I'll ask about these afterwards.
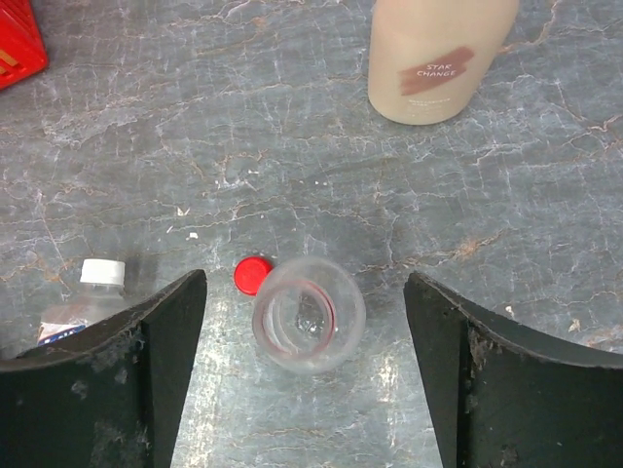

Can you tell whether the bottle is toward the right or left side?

Right

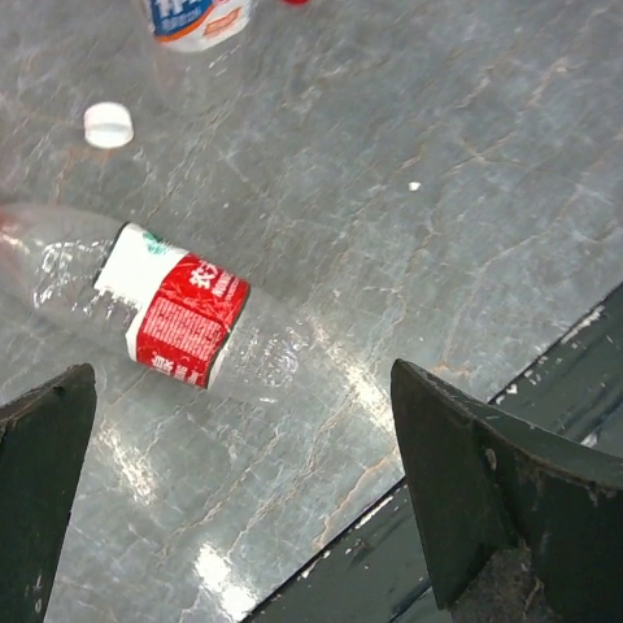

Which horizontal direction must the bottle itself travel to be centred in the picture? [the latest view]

Right

